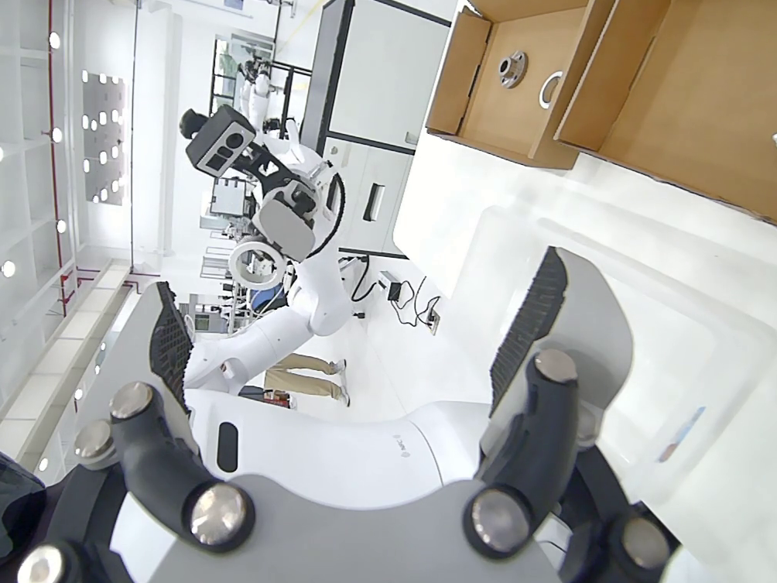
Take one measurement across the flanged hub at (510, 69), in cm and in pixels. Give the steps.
Real size ≈ 5.7 cm
Edges: (503, 86), (520, 51)
Size in the image = √((520 - 503)² + (86 - 51)²) = 39 px
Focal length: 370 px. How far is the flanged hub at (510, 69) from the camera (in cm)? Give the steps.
Depth = focal length · real size / size in the image = 370 · 5.7 / 39 = 54.1 cm
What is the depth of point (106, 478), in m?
0.073
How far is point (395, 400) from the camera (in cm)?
267.5
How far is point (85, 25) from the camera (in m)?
4.595
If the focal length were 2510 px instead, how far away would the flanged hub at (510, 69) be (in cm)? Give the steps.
Depth = focal length · real size / size in the image = 2510 · 5.7 / 39 = 366.8 cm
